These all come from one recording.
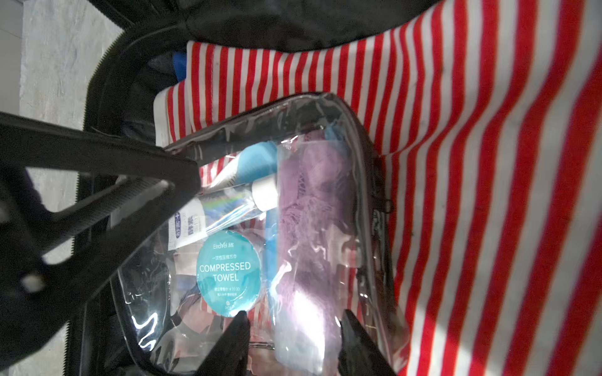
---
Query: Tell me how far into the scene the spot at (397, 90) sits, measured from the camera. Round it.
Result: 11cm
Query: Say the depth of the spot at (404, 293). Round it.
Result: 11cm
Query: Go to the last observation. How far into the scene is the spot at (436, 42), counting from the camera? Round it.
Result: 10cm
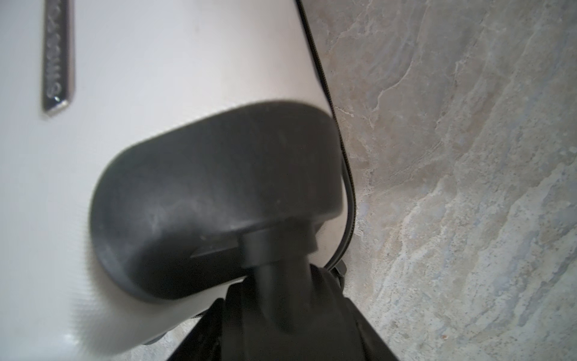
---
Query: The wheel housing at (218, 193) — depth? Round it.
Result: 5cm
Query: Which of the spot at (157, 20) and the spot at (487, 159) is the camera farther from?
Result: the spot at (487, 159)
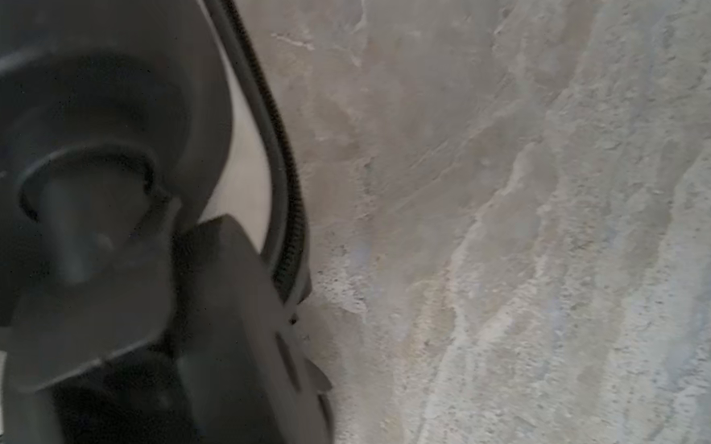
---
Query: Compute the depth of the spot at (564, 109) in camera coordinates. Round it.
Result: 29cm
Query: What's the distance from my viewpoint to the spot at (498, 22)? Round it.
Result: 31cm
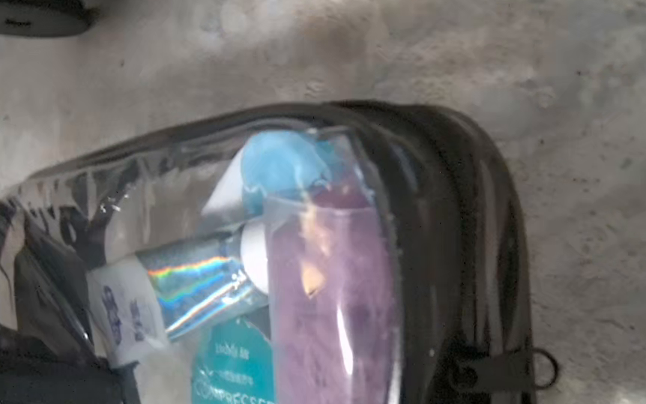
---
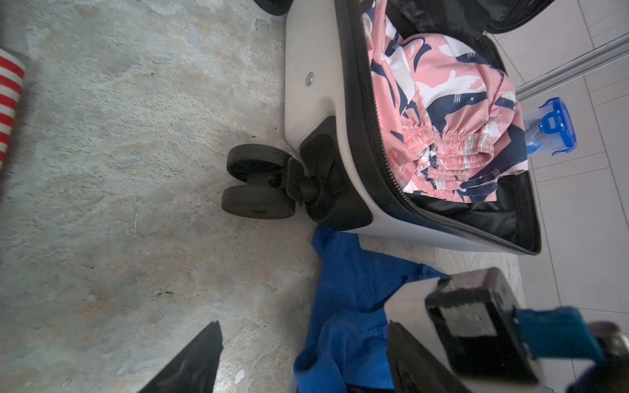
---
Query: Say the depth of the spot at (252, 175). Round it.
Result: 17cm
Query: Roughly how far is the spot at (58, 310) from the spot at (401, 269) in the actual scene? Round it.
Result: 31cm
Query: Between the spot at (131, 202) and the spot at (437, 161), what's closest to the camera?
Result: the spot at (131, 202)
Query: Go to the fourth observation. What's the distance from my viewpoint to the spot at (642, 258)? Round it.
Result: 12cm
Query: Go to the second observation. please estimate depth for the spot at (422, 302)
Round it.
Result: 21cm
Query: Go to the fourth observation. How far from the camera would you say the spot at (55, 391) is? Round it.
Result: 18cm
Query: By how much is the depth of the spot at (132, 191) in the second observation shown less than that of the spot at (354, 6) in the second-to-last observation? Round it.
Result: 11cm
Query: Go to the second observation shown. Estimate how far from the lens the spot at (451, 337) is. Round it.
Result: 20cm
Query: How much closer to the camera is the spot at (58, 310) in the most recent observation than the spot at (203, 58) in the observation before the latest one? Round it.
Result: 9cm
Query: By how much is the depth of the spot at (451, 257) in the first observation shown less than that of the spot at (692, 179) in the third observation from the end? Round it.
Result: 19cm
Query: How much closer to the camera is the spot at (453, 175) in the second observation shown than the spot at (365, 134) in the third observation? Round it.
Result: 8cm
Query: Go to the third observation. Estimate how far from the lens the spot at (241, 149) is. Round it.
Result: 13cm
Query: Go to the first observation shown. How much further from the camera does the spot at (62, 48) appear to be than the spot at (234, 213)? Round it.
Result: 22cm
